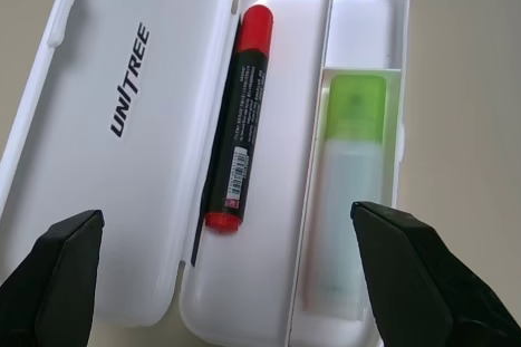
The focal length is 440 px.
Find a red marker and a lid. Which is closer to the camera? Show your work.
Red marker: at (239, 121), depth ≈ 21.1 cm
Lid: at (100, 188), depth ≈ 17.4 cm
Comparison: 17.4 < 21.1
Answer: lid
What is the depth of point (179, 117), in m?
0.209
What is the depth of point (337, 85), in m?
0.209
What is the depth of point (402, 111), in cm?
20.2
